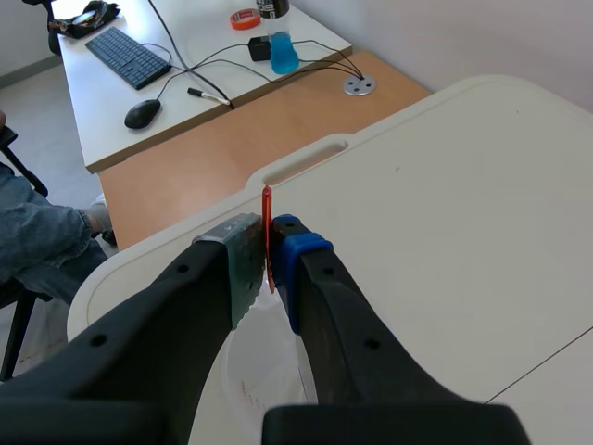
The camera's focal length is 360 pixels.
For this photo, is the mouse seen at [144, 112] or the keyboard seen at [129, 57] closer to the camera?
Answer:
mouse
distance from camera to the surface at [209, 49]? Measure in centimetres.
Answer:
100.4
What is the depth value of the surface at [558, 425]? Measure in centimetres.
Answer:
22.7
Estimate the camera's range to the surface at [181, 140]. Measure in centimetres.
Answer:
80.7
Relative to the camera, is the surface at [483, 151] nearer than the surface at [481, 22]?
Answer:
yes
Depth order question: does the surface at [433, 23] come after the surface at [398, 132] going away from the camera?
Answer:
yes
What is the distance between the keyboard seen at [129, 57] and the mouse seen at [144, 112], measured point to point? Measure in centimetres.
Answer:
31.5
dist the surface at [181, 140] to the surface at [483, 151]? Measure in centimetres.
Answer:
64.1
